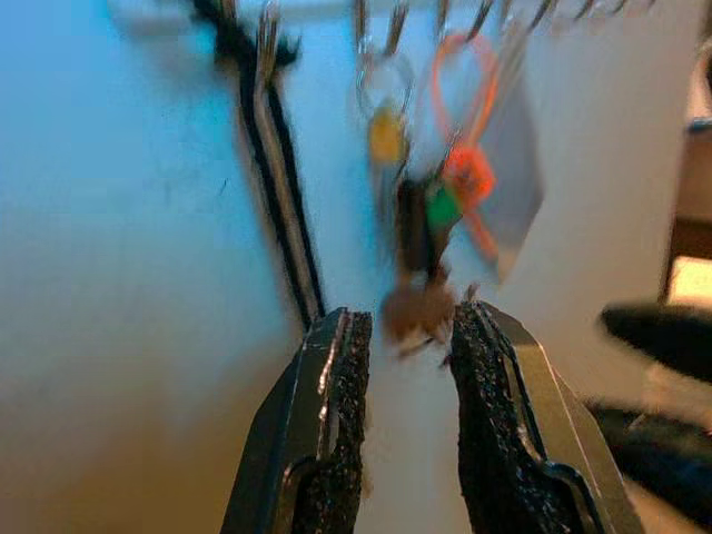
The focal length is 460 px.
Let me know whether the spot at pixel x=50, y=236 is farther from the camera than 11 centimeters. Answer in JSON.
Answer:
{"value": false}
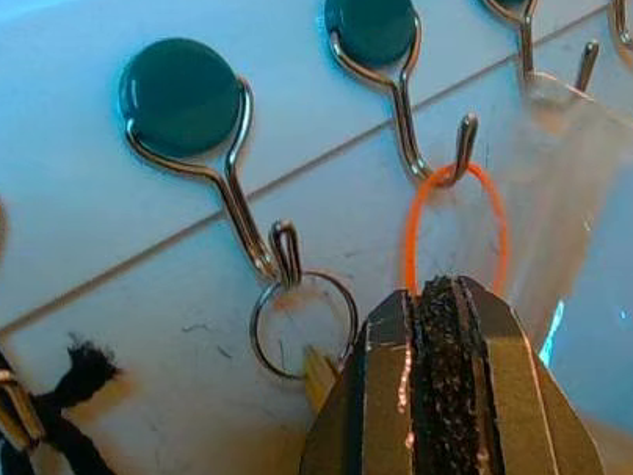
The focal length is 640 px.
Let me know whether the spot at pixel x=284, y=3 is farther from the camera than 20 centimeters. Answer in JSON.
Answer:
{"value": false}
